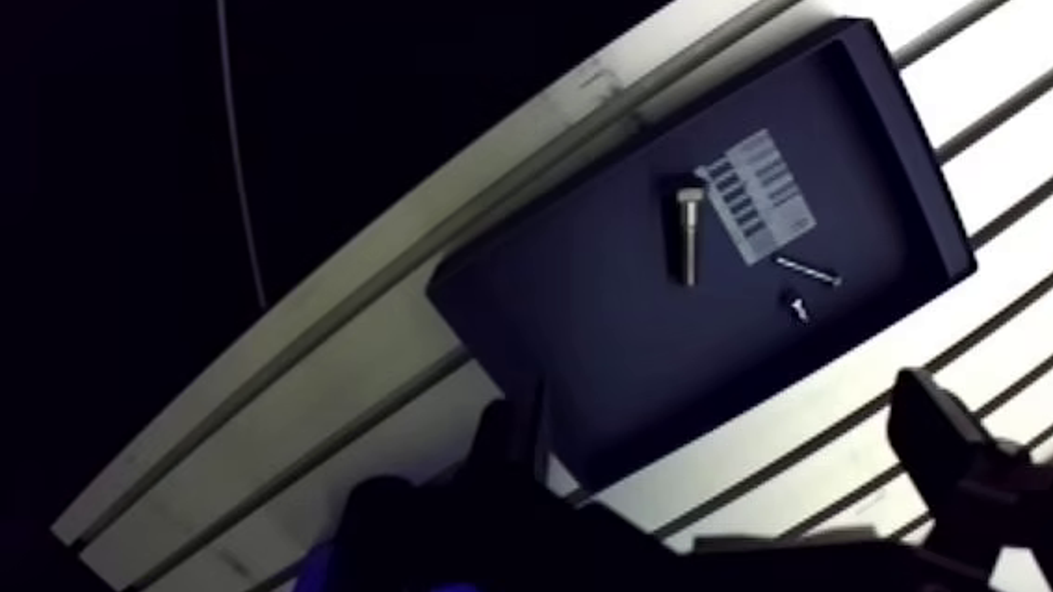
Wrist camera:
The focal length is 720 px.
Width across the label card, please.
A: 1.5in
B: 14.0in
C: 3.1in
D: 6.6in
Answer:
A
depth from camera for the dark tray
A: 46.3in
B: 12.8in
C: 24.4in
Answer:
B
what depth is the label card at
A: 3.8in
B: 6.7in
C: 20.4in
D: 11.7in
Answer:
D
